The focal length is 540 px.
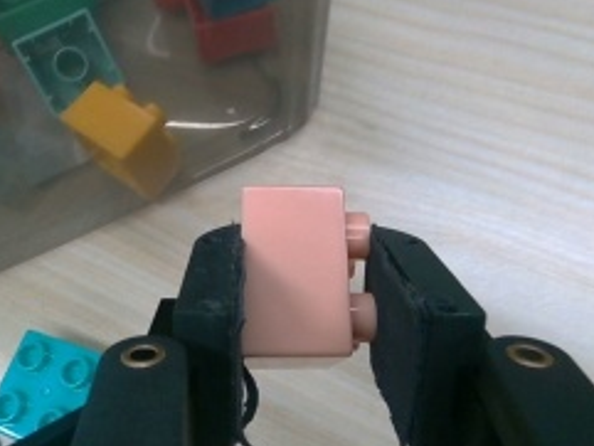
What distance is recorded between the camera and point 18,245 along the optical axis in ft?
0.606

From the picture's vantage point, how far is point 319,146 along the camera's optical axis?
0.695 ft

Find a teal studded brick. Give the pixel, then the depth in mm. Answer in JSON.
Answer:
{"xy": [38, 378], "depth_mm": 159}

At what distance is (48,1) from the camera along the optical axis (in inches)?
4.15

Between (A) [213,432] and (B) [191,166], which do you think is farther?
(B) [191,166]

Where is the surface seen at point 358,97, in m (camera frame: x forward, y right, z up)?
(0.220, 0.025, 0.051)

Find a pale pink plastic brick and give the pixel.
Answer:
[297,272]

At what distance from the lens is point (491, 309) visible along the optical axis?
7.12 inches

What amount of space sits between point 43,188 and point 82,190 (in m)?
0.015

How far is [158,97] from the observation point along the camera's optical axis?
0.504 ft

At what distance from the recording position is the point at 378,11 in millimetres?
240

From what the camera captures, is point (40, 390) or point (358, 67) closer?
point (40, 390)

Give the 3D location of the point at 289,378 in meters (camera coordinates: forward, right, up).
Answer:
(0.175, -0.003, -0.051)

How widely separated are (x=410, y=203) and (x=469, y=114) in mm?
46

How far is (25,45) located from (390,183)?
132 mm

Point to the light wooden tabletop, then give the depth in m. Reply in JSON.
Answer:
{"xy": [575, 124], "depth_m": 0.209}

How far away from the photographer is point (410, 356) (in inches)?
3.03

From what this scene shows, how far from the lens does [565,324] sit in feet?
0.583

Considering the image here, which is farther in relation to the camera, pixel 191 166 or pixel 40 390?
pixel 191 166
